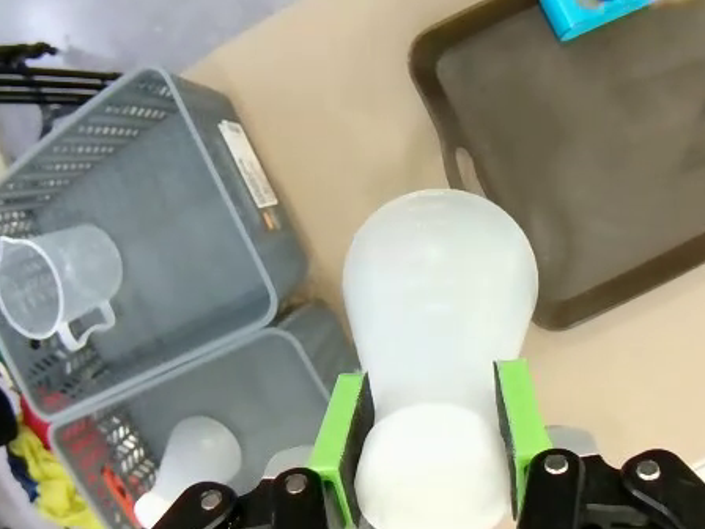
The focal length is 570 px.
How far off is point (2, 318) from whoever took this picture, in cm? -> roughly 50.2 cm
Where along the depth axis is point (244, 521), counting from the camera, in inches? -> roughly 4.2 in
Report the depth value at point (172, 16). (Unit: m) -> roughly 1.425 m
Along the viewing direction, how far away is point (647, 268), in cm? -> roughly 46.7 cm
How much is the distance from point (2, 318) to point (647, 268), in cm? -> roughly 62.2 cm
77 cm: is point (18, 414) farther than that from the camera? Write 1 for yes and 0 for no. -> 1
